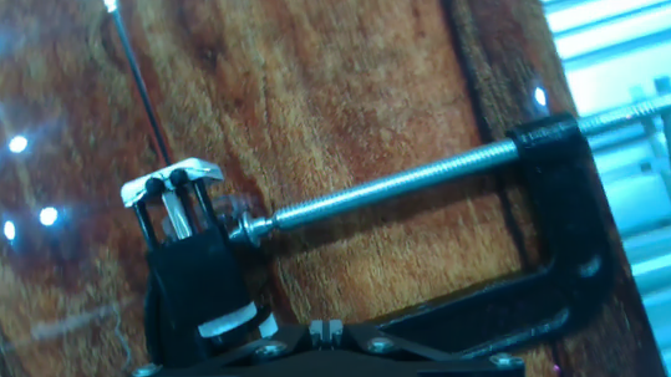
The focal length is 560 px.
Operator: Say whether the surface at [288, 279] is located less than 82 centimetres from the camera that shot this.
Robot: Yes
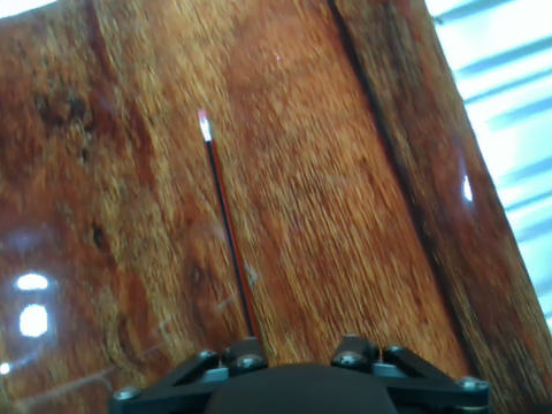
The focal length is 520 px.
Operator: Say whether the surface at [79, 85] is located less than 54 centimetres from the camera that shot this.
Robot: Yes
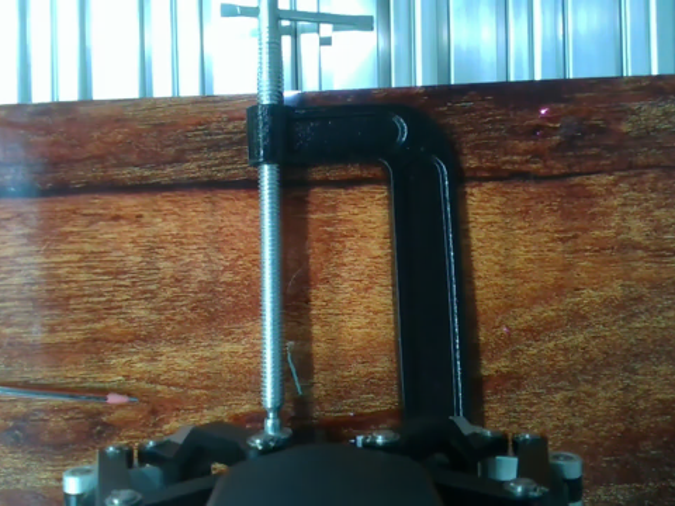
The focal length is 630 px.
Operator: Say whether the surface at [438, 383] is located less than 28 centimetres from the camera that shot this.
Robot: No
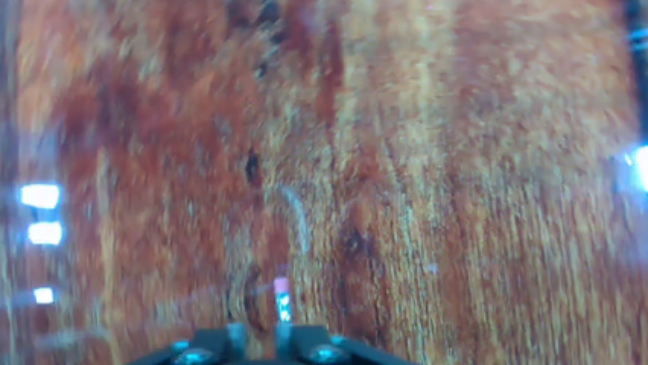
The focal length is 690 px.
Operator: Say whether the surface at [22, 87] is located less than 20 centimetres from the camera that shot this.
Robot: No
